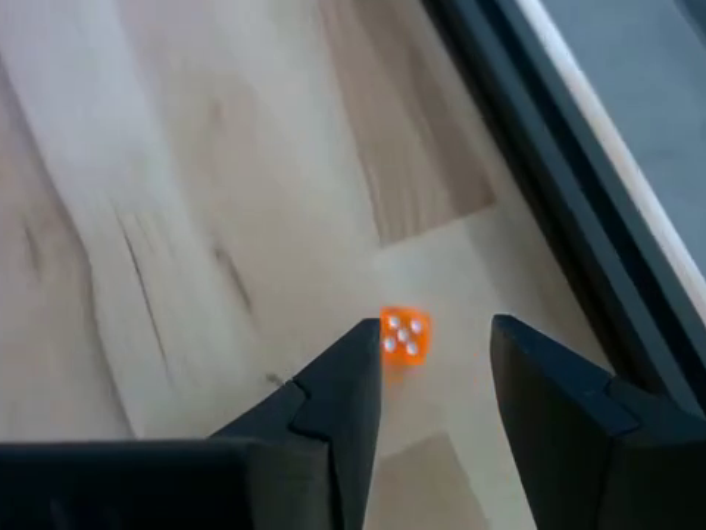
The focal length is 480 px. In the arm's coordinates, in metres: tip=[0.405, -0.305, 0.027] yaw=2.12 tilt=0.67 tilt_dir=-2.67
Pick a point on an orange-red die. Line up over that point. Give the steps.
Orange-red die: at (405, 321)
Going straight down, the gripper lands at: (430, 358)
Error right in the picture ≈ -0.008 m
Error up in the picture ≈ 0.011 m
Picture right, in the arm's axes = (cos(yaw), sin(yaw)) = (cos(2.12), sin(2.12)) = (-0.522, 0.853)
Picture up, in the arm's axes = (-sin(yaw), cos(yaw)) = (-0.853, -0.522)
Move = error right × picture right + error up × picture up = -0.008 × (-0.522, 0.853) + 0.011 × (-0.853, -0.522) = (-0.005, -0.013) m
Target = tip + move = (0.405, -0.305) + (-0.005, -0.013) = (0.400, -0.318) m
Distance to move = √((-0.005)² + (-0.013)²) = 0.014 m
Lined up already (within 0.02 m)? 0.014 < 0.02, so yes
